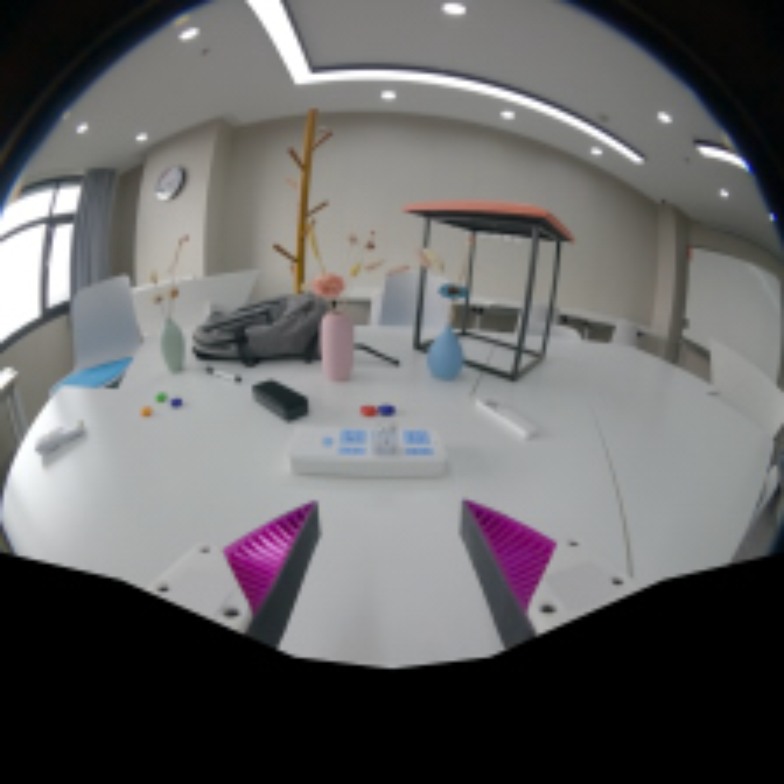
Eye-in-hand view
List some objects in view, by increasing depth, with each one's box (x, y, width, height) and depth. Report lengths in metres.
1. white power strip: [290, 424, 158, 52], 0.397 m
2. black case: [252, 382, 56, 38], 0.524 m
3. white power strip: [476, 399, 63, 39], 0.555 m
4. pink vase: [318, 312, 36, 70], 0.656 m
5. green vase: [161, 318, 25, 56], 0.666 m
6. blue vase: [427, 326, 35, 56], 0.718 m
7. gray backpack: [192, 294, 137, 74], 0.782 m
8. wooden coat rack: [273, 108, 59, 186], 1.011 m
9. blue and white chair: [371, 270, 81, 59], 1.729 m

